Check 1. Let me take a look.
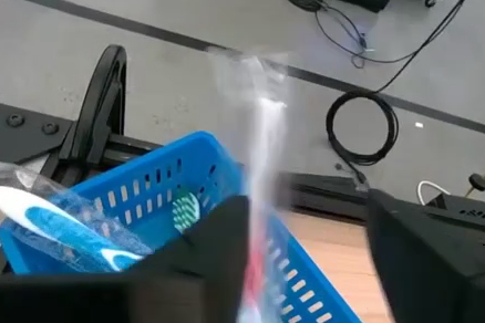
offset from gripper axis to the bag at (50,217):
11.4cm to the left / 3.6cm down.
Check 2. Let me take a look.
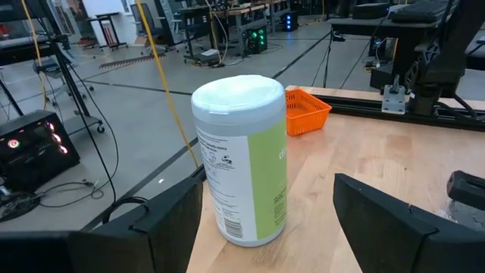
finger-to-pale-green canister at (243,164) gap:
15.7cm.
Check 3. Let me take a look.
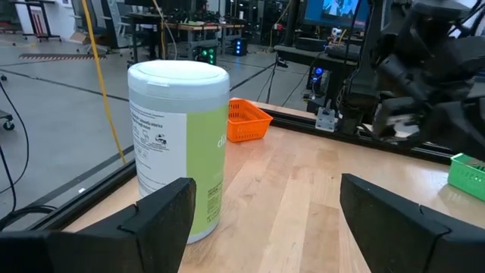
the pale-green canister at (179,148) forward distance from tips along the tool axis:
13.4cm.
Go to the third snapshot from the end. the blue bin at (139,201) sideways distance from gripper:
9.1cm to the left.
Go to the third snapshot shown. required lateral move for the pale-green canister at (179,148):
Left.
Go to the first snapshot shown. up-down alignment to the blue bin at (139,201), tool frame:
5.4cm down.
